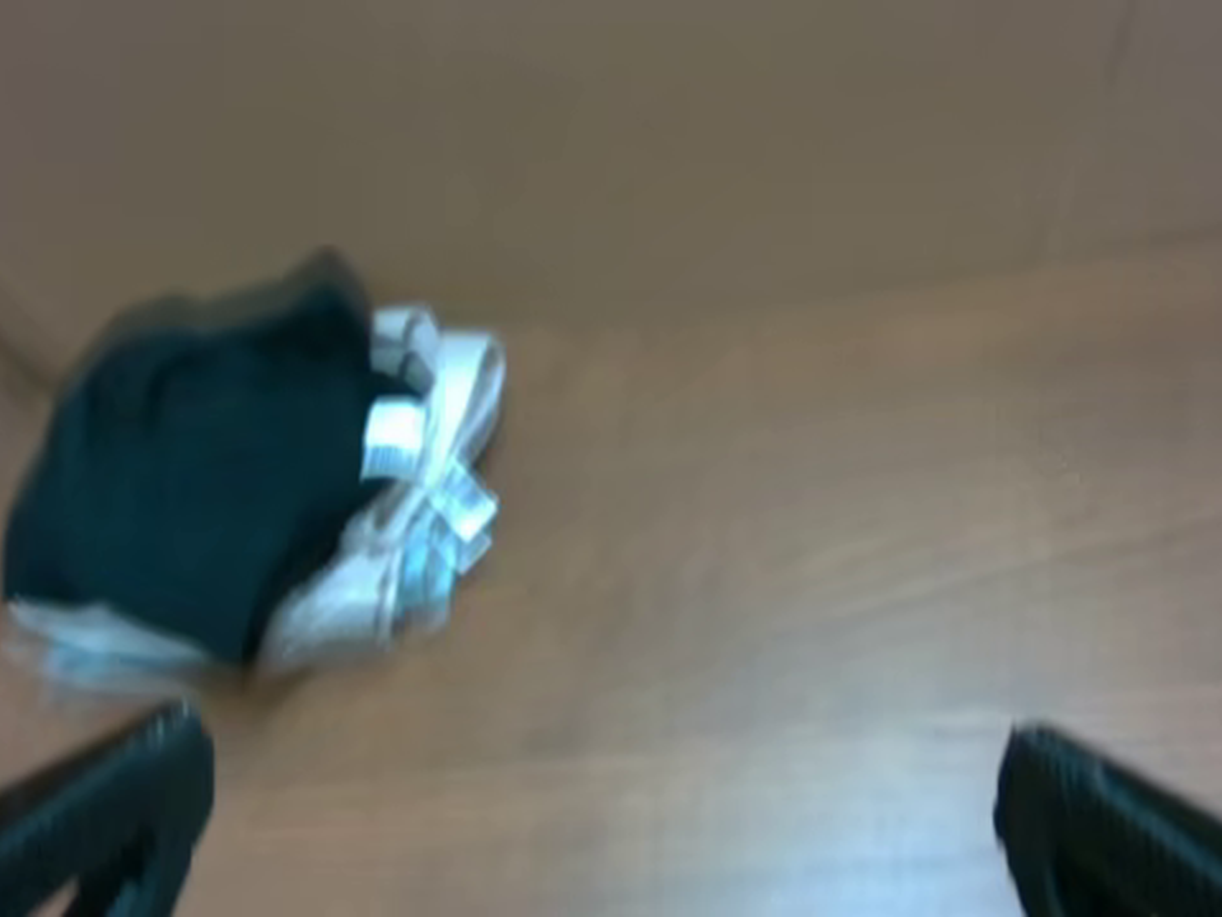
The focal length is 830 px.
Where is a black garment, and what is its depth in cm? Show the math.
Position in the image: (192, 495)
Edges: (71, 386), (356, 508)
Apparent size = √((356 - 71)² + (508 - 386)²) = 310 px
True size ≈ 18.3 cm
Distance from the camera = focal length · true size / apparent size = 830 · 18.3 / 310 = 49.0 cm
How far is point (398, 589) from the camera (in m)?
0.513
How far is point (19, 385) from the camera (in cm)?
72.9
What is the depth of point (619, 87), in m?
0.536
